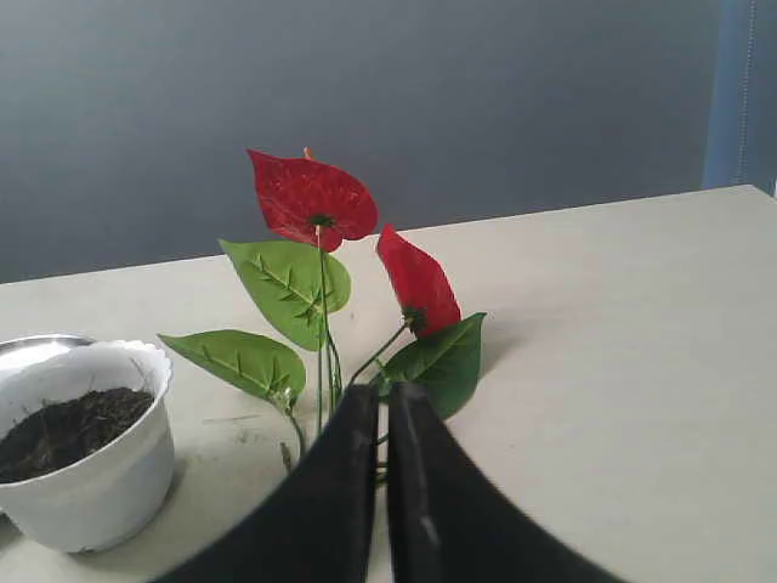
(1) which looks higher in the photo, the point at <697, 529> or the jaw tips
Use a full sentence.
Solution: In the photo, the jaw tips appear higher than the point at <697, 529>.
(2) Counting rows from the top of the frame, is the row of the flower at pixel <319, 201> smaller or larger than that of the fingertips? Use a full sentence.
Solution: The row number is smaller for the flower at pixel <319, 201>.
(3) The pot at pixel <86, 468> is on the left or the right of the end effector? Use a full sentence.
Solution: To reach the pot at pixel <86, 468>, the hand has to go left.
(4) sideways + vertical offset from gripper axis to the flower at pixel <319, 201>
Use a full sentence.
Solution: The in-plane displacement from the gripper axis to the flower at pixel <319, 201> amounts to 4.6 cm left and 4.0 cm down.
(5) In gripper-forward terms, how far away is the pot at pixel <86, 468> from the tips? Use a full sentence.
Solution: The approach-axis offset between the TCP and the pot at pixel <86, 468> is 15.3 cm.
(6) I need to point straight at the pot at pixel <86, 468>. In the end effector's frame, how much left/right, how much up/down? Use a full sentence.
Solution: In the gripper frame, pointing the fingers straight at the pot at pixel <86, 468> calls for a shift of 15.0 cm left and 13.2 cm down.
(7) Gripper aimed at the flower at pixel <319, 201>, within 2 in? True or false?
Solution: False.
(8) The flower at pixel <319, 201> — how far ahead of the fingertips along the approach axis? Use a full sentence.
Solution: Along the gripper's pointing direction, the flower at pixel <319, 201> lies ahead of the fingertips by 34.2 cm.
